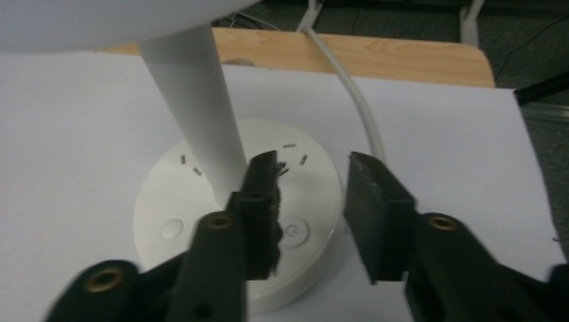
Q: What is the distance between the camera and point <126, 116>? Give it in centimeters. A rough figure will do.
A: Estimated at 25 centimeters.
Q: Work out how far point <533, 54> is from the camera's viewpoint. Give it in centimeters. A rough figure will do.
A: I'd say 134 centimeters.
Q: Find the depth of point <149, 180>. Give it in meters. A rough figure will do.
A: 0.17 meters or so.
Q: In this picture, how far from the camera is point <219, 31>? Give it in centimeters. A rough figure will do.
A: I'd estimate 37 centimeters.
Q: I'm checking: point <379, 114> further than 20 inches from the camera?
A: no
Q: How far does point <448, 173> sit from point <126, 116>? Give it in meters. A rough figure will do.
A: That's roughly 0.26 meters.
